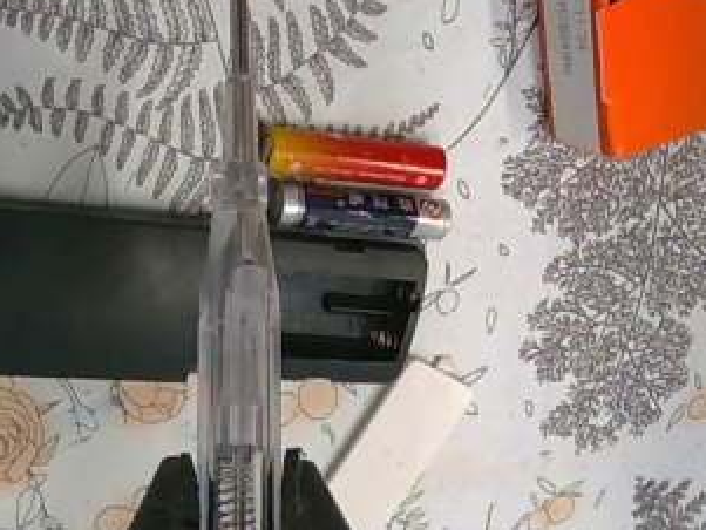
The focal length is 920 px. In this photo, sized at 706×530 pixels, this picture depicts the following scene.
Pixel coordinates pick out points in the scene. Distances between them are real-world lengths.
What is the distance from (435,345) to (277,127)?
0.075m

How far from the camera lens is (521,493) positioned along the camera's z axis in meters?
0.275

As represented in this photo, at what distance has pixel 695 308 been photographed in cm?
27.4

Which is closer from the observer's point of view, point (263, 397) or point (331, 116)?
point (263, 397)

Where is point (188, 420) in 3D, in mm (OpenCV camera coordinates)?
(-41, 39, 225)

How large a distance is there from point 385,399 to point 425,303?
27 millimetres

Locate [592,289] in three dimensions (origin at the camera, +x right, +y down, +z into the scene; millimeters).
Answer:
(64, 7, 258)

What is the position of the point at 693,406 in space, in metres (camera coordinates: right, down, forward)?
(0.103, 0.044, 0.288)

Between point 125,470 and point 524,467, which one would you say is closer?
point 125,470

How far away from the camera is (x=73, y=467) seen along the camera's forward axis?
217 millimetres

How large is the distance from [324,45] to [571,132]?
2.44 inches

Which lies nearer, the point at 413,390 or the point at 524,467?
the point at 413,390

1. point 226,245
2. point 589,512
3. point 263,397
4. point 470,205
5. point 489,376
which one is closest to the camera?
point 263,397

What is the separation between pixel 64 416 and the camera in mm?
212

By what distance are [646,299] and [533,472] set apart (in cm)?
5.9

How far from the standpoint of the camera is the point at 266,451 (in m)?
0.122

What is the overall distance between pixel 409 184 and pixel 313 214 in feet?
0.079

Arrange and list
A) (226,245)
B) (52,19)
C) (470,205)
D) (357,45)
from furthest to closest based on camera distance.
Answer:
(470,205) → (357,45) → (52,19) → (226,245)

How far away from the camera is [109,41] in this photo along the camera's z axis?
7.47 inches

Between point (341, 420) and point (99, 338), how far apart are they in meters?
0.074

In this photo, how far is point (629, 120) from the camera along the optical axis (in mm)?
214

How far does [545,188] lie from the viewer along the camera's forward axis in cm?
24.1

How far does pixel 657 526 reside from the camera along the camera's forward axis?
301mm
